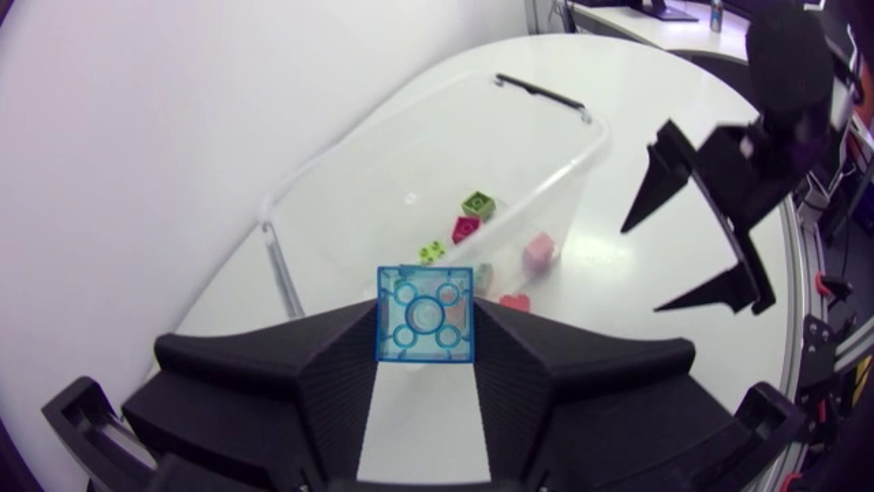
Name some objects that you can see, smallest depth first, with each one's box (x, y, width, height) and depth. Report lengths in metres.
- red toy block: [498, 294, 33, 18], 0.292 m
- clear plastic bin: [261, 74, 348, 240], 0.360 m
- green toy block: [419, 241, 26, 24], 0.367 m
- red toy block: [452, 216, 29, 29], 0.371 m
- green toy block: [462, 191, 34, 30], 0.391 m

